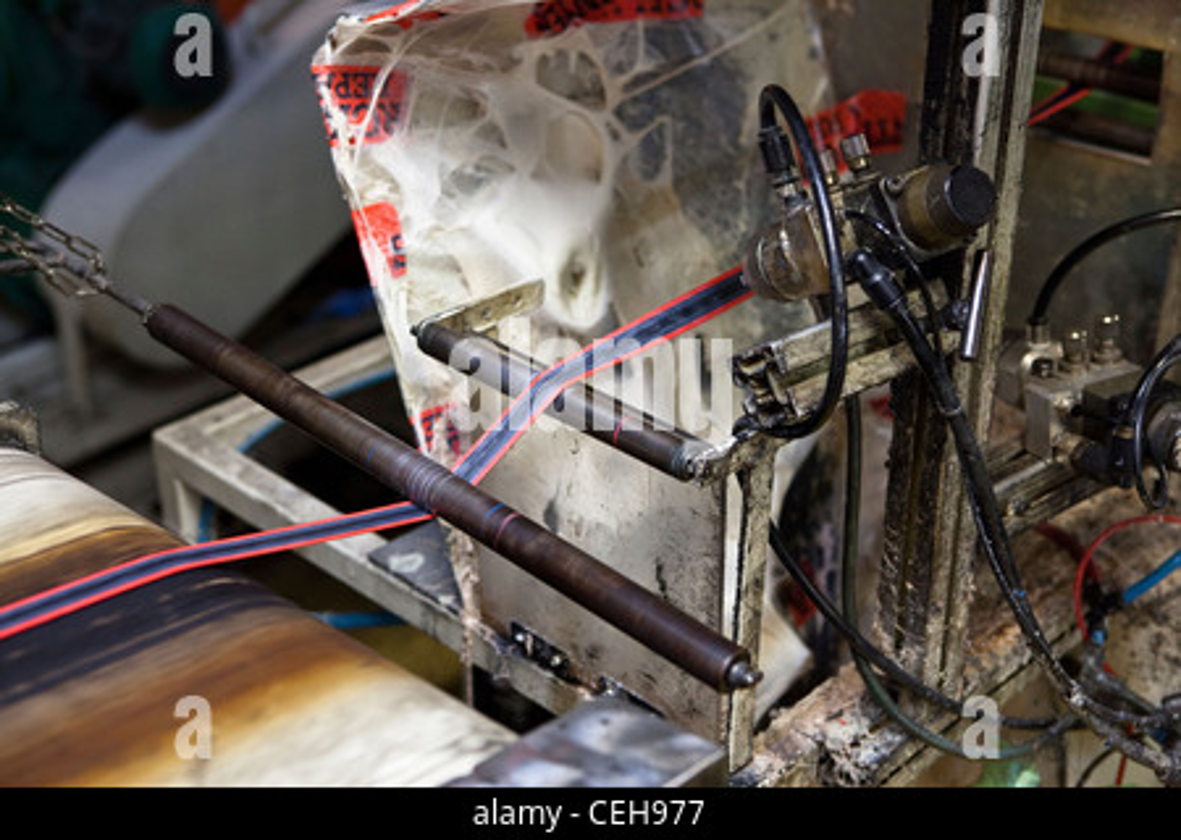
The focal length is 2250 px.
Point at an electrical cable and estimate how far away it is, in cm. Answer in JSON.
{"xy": [830, 253], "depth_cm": 140.6}
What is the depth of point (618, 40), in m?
1.845
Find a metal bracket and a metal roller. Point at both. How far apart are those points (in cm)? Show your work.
Metal bracket: pixel (489, 311), depth ≈ 169.2 cm
Metal roller: pixel (463, 505), depth ≈ 137.4 cm
Offset across the image ≈ 13.4 cm
Depth offset = 169.2 - 137.4 = 31.8 cm
Distance = sqrt(offset across the image^2 + depth offset^2) = sqrt(13.4^2 + 31.8^2) = 34.5 cm
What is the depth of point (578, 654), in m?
1.702
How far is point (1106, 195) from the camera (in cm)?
190.5
